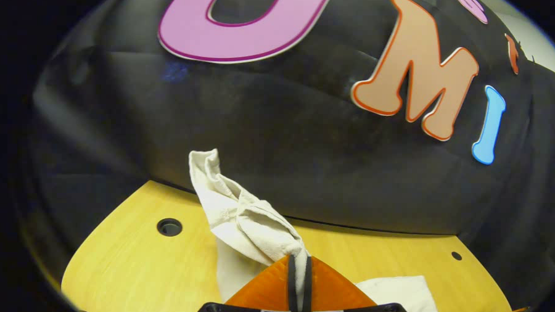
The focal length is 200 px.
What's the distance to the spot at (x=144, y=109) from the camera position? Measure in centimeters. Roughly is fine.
30 cm
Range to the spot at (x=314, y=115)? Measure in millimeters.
310 mm
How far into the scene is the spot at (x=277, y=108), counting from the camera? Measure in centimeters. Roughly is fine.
30 cm
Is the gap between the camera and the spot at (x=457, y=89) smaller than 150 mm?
no
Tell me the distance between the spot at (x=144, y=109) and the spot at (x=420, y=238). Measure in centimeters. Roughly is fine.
82 cm
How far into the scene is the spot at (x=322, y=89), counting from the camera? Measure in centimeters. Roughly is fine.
29 cm
